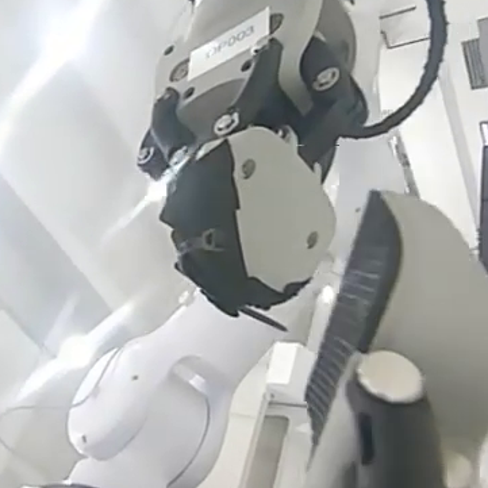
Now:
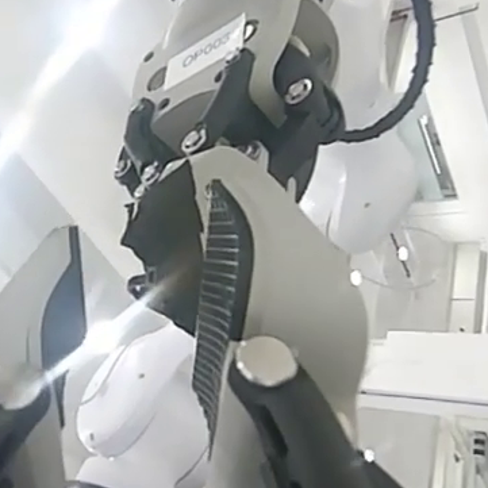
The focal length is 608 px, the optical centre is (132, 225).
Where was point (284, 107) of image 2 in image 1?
[311, 95]
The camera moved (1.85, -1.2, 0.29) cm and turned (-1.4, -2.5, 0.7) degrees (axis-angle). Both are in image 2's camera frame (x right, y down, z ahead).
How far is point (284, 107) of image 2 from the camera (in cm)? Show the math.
Same point in image 1: (311, 95)
Lens distortion: small
Without the rotation = (311, 95) rotated by (1.4, 2.5, -0.7) degrees = (340, 75)
Shift in x = 340 − 284 = 56 px
Pixels from centre = 340 − 132 = 208 px
Depth = (focal length × move right − pixels from centre × move ahead) ÷ shift = (608 × 1.85 − 208 × 0.29) ÷ 56 = (1124.8 − 60.32) ÷ 56 = 1064.48 ÷ 56 = 19.0 cm
